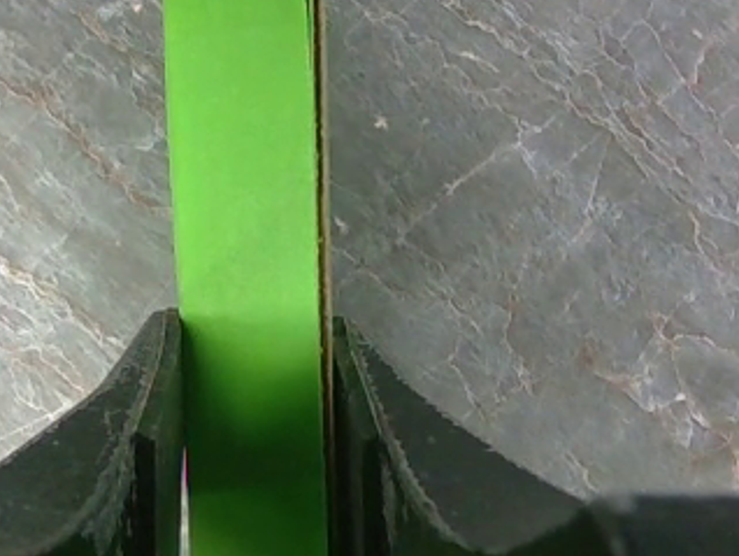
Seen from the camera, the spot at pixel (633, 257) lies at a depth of 23 cm.
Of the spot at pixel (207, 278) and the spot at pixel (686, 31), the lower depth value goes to the spot at pixel (207, 278).
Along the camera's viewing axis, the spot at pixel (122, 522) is 8 cm out.
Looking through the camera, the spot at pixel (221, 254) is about 13 cm away.
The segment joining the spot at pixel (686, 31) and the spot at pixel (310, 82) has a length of 14 cm.
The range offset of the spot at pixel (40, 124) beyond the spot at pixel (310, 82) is 7 cm.
